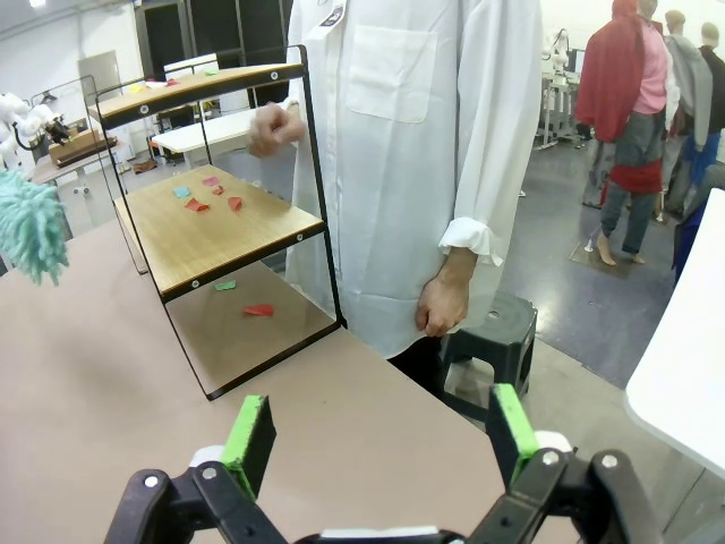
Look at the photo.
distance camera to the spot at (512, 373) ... 1160mm.
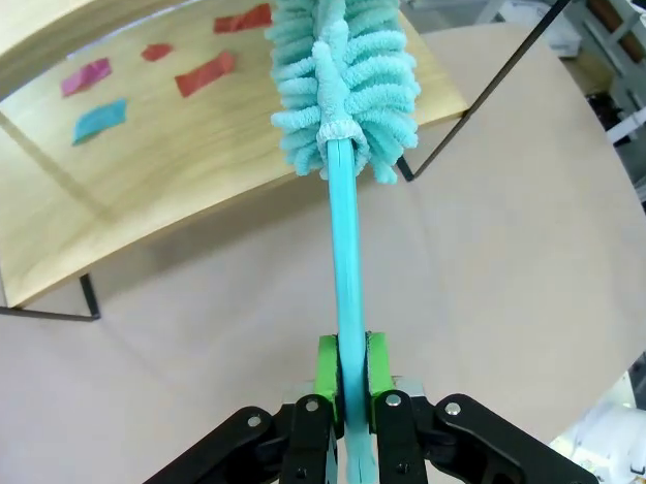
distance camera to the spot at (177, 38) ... 269mm.
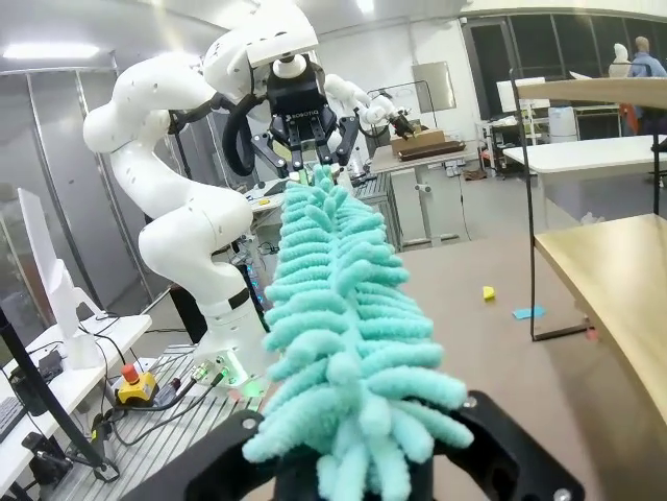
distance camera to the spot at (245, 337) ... 761mm.
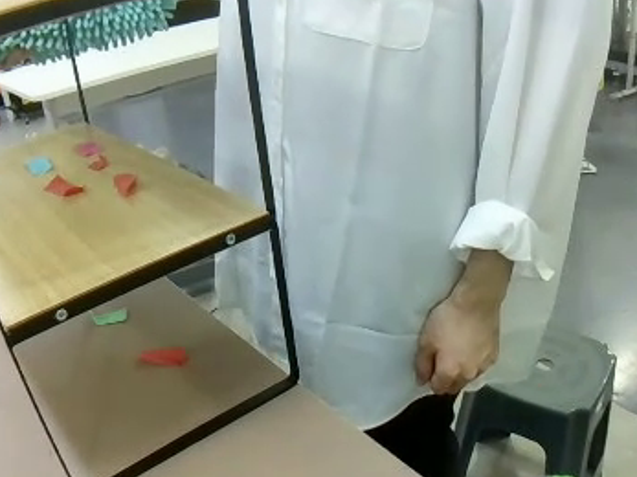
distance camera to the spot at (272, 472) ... 468mm.
